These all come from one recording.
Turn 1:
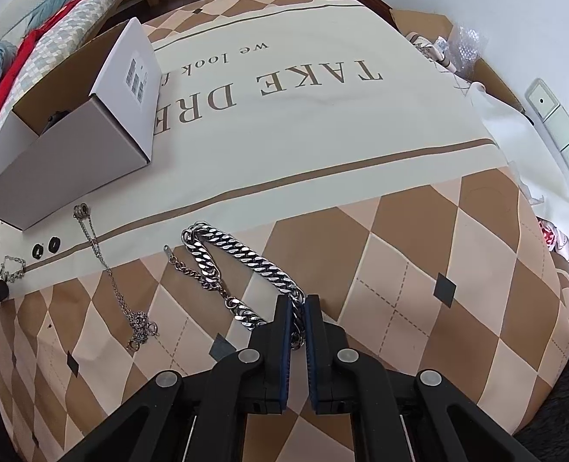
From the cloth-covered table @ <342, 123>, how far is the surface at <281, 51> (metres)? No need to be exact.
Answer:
0.10
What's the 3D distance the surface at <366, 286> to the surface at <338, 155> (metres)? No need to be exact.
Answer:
0.08
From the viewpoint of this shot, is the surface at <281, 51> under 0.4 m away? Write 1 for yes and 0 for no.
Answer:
1
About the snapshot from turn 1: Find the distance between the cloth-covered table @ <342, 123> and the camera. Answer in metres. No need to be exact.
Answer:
0.16
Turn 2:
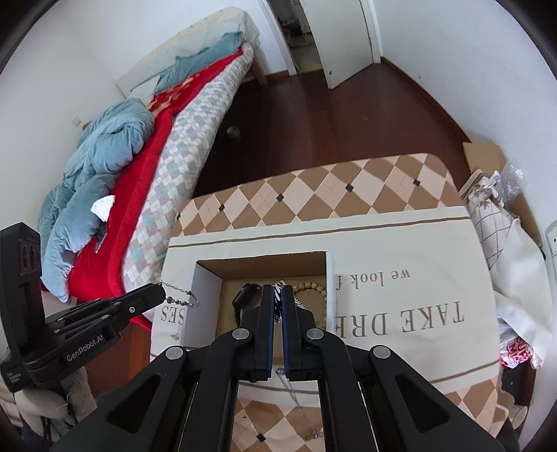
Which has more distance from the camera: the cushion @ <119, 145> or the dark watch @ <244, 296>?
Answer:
cushion
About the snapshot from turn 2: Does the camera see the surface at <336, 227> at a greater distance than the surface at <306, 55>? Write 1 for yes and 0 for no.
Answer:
0
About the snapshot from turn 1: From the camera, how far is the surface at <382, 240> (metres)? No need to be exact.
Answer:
0.14
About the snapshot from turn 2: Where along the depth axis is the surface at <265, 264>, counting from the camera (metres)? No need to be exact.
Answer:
0.27
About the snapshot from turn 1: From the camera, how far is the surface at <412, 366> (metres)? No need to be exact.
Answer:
0.11
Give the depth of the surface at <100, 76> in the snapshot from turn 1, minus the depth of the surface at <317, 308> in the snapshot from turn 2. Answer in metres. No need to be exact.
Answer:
-0.16
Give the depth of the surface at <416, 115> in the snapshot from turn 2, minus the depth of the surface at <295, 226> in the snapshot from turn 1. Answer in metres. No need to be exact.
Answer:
0.82
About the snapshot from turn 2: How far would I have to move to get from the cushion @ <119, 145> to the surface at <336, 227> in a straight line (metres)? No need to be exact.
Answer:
0.74
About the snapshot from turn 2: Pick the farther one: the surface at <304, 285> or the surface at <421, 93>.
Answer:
surface at <421, 93>
